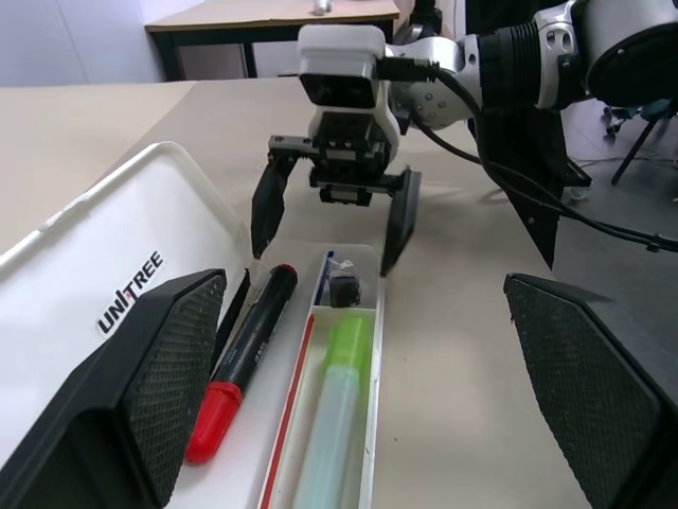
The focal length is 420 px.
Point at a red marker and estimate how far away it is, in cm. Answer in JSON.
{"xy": [231, 379], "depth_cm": 20.3}
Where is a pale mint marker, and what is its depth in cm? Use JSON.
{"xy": [321, 479], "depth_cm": 17.2}
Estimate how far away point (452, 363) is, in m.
0.233
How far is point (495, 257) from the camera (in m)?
0.307
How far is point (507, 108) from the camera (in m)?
0.296
